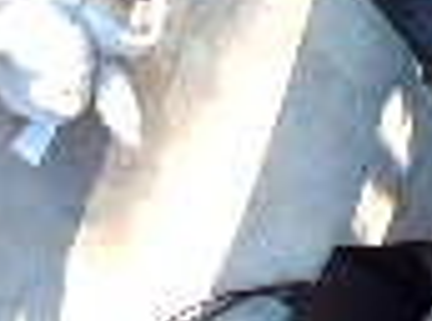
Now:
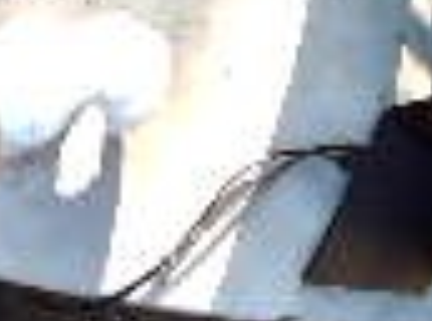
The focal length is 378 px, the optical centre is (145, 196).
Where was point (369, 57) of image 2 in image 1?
[327, 194]
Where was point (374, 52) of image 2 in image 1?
[334, 188]
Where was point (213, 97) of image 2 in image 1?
[158, 240]
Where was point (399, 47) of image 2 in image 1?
[361, 181]
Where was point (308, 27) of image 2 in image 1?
[266, 166]
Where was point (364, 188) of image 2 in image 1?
[309, 319]
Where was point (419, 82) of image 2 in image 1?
[378, 214]
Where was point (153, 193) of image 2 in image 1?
out of view
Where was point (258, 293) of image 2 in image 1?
out of view
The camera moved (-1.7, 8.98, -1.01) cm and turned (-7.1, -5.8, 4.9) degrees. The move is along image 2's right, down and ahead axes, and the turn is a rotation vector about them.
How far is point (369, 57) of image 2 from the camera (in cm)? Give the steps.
Match in image 1: (327, 194)
Lens distortion: too large to triangulate
Depth ≈ 38.7 cm
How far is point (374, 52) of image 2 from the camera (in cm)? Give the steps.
Match in image 1: (334, 188)
Lens distortion: too large to triangulate
Depth ≈ 38.6 cm
